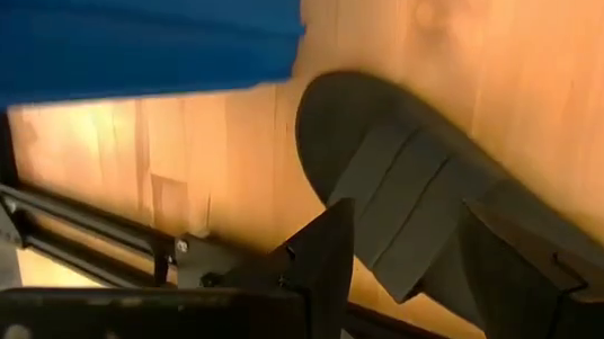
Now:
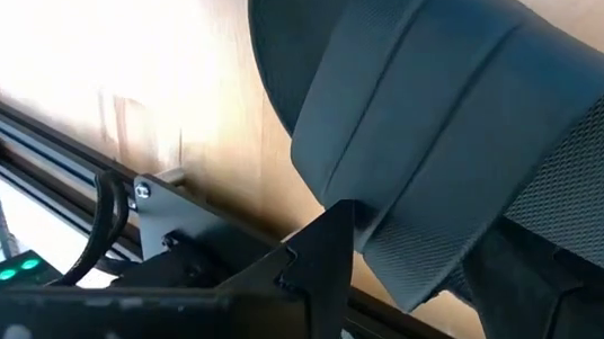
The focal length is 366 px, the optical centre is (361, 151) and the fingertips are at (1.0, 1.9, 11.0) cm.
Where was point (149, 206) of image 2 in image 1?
[187, 259]
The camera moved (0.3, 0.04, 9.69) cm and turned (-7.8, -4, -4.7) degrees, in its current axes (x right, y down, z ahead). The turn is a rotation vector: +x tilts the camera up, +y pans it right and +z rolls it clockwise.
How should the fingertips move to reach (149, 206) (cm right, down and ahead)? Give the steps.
Match in image 1: (187, 259)
Lens distortion: small
Without the rotation = (187, 259) rotated by (7.8, 4, 4.7) degrees = (216, 192)
Shift in x = 216 - 149 = 67 px
Pixels from centre = 216 - 361 = -145 px
Depth = (focal length × move right - pixels from centre × move ahead) / shift = (366 × 0.3 - (-145) × 9.69) / 67 = (109.8 - (-1405.05)) / 67 = 1514.85 / 67 = 22.6 cm
Right of the camera ≈ -13.2 cm
Down from the camera ≈ 3.5 cm
Offset = (right, down, depth) - fingertips = (-13.2, 3.5, 22.6) - (1.0, 1.9, 11.0) = (-14.2, 1.6, 11.6) cm
Between the fingers? no
